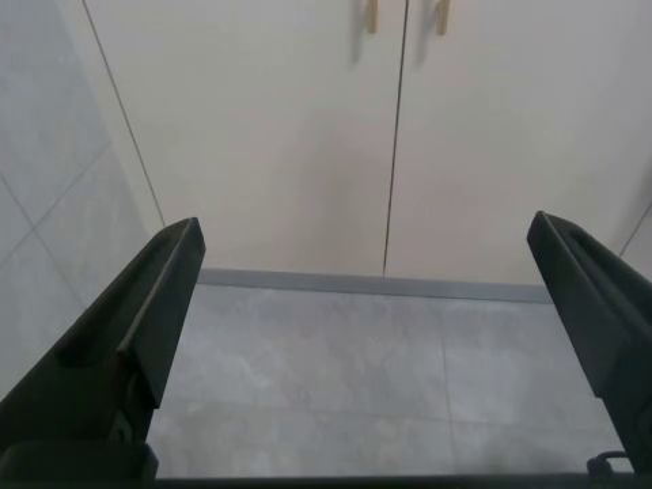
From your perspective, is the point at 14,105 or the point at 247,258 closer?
the point at 14,105

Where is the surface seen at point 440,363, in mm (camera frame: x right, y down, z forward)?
(229, 236, 873)

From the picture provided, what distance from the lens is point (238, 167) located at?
0.726 metres

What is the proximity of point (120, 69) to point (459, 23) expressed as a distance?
0.461 metres

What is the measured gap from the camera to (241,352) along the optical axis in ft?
2.964

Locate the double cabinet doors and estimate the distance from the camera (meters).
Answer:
(398,122), 0.647 meters

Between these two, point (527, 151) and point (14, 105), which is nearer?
point (14, 105)

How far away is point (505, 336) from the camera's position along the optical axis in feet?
2.991

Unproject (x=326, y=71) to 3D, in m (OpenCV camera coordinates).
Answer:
(0.001, -0.234, 0.603)

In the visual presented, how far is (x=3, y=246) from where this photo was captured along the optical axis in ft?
1.639

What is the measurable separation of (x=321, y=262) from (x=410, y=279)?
0.704 feet

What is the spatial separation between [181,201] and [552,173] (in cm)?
61.6

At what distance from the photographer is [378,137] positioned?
667 mm

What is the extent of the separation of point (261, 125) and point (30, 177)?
1.004 feet

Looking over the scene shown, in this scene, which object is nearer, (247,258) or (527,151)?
(527,151)

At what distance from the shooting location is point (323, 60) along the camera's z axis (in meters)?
0.593

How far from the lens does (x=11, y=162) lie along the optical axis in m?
0.508

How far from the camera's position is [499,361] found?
2.854 ft
